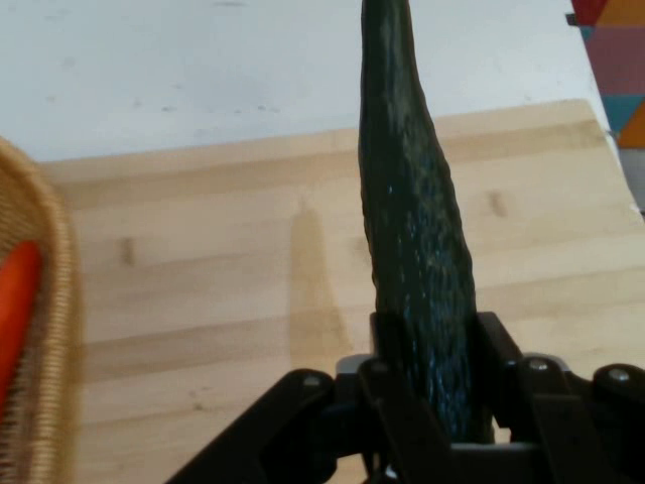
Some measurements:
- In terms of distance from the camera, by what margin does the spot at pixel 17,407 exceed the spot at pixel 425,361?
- Roughly 6.8 in
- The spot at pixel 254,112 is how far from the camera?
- Roughly 18.8 in
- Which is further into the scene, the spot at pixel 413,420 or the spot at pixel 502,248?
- The spot at pixel 502,248
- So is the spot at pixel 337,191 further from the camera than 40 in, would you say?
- Nope
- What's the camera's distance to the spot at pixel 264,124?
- Roughly 18.6 in
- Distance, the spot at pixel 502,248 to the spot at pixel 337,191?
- Roughly 4.7 in
